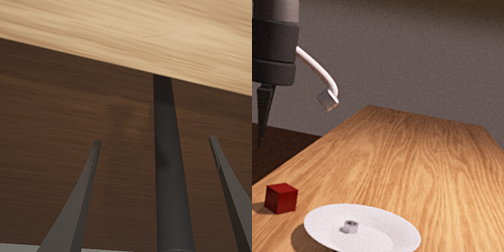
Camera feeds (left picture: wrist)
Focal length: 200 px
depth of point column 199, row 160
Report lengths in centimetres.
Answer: ~176.9 cm
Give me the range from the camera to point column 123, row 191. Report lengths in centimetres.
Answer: ~226.1 cm
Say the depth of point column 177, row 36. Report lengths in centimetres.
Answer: ~13.8 cm
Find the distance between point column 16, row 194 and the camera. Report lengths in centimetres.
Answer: ~244.2 cm
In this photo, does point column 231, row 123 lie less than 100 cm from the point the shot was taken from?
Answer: no
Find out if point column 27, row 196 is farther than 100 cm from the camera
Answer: yes
